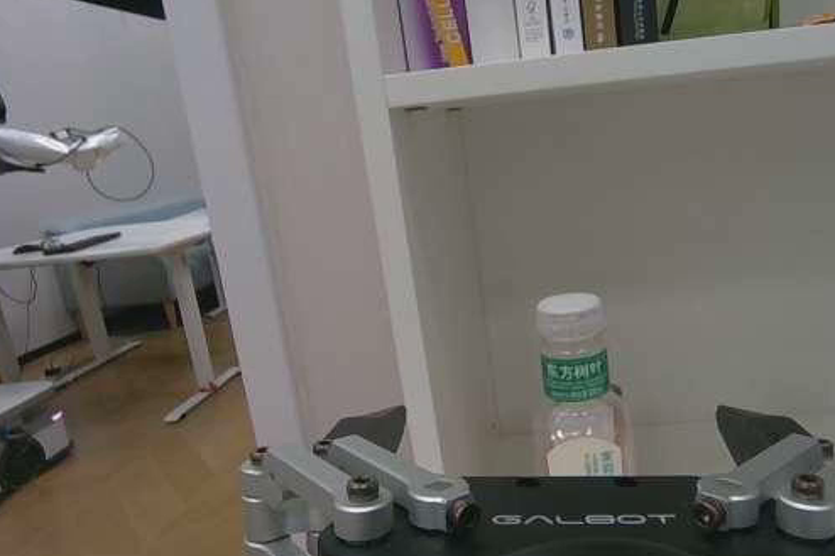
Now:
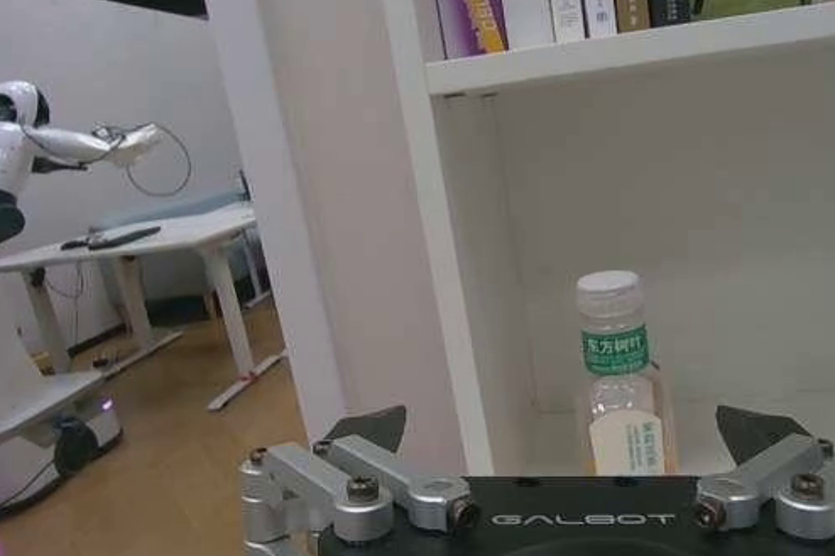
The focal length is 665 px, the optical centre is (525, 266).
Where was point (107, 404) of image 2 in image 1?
[56, 416]
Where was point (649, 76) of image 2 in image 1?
[618, 95]
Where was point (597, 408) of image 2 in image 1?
[556, 435]
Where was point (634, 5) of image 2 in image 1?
[602, 23]
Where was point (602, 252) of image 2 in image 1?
[567, 271]
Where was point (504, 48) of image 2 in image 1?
[468, 62]
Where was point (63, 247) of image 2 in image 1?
[16, 251]
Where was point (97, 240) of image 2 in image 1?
[53, 245]
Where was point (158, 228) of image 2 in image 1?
[118, 234]
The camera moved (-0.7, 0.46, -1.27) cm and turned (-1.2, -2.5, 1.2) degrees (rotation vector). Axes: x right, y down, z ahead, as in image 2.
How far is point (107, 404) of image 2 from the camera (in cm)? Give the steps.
In image 1: (56, 416)
Lens distortion: small
Without the rotation = (56, 416) rotated by (1.2, 2.5, -1.2) degrees = (103, 406)
Disparity in x = 103 − 107 = -4 px, too small to triangulate
Depth by eye ≈ 249.8 cm
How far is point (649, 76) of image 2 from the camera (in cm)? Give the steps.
In image 1: (618, 95)
Lens distortion: small
Without the rotation = (618, 95) rotated by (1.2, 2.5, -1.2) degrees = (645, 77)
Disparity in x = 645 − 649 = -4 px, too small to triangulate
Depth by eye ≈ 60.0 cm
